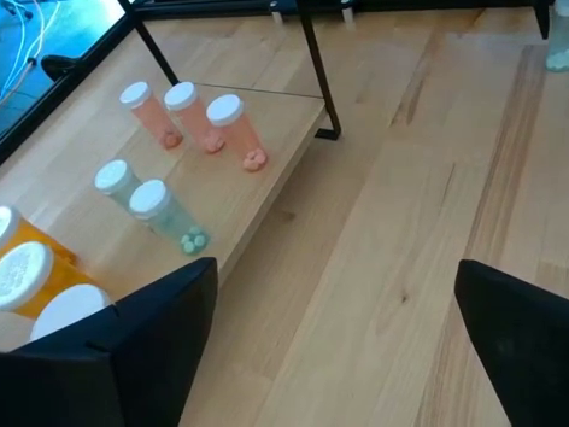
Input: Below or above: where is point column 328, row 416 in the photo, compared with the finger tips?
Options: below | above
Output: below
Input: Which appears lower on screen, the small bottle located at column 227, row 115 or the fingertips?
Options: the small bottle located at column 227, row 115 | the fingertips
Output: the fingertips
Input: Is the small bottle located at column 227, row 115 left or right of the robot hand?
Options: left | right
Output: left
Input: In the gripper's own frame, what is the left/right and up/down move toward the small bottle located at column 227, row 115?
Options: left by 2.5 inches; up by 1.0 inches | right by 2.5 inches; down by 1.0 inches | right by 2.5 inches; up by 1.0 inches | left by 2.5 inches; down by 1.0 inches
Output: left by 2.5 inches; up by 1.0 inches
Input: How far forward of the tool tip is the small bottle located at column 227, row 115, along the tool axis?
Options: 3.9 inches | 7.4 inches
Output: 7.4 inches
